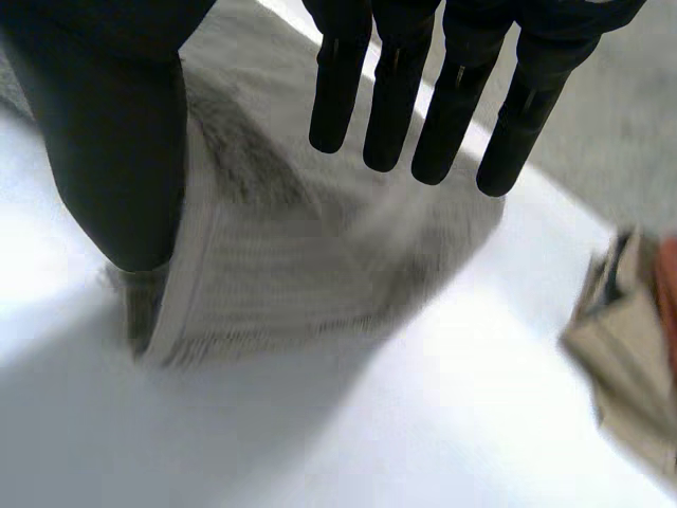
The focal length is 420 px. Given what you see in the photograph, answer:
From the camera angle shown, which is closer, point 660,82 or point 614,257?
point 614,257

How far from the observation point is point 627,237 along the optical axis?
1.166ft

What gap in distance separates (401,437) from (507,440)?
5.7cm

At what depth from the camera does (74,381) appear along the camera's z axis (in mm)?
115

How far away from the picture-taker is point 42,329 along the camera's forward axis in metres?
0.120

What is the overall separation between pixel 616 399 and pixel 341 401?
0.568 feet

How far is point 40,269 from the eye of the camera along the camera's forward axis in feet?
0.430

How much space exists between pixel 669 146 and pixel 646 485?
488 millimetres

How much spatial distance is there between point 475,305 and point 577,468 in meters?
0.091

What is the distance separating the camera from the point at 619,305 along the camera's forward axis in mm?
239

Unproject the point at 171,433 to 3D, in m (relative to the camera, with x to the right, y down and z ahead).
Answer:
(-0.046, 0.052, 0.118)

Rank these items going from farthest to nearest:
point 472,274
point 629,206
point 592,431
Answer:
point 629,206, point 472,274, point 592,431

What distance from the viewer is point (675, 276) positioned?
0.279m

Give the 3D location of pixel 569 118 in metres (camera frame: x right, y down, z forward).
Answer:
(0.319, -0.180, 0.562)

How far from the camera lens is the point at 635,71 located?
1.682 feet

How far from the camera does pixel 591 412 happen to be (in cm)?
22.5

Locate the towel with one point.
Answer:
(308, 266)
